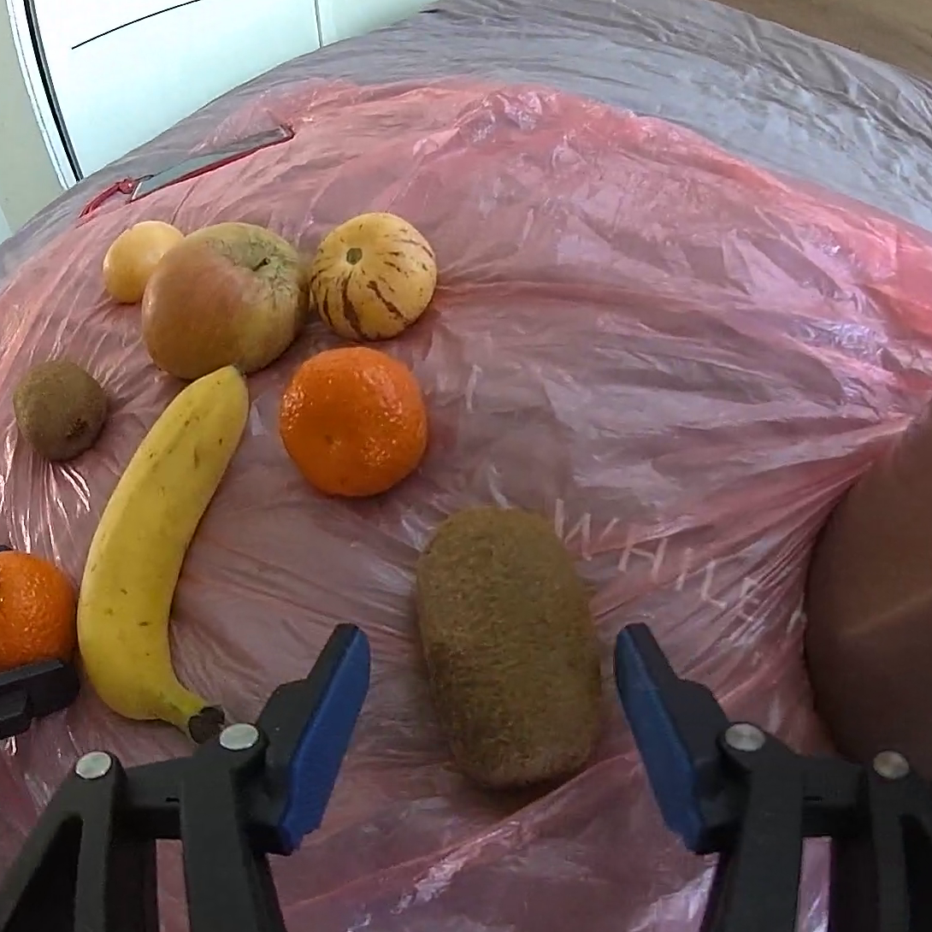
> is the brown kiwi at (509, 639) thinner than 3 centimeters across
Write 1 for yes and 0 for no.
0
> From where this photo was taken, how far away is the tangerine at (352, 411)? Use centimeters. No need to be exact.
Its depth is about 14 centimeters.
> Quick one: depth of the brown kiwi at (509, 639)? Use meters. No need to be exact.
Maybe 0.12 meters.
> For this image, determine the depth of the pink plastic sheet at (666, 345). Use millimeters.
176 millimeters from the camera.
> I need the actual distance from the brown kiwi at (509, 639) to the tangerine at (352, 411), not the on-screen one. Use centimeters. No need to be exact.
Somewhere around 8 centimeters.
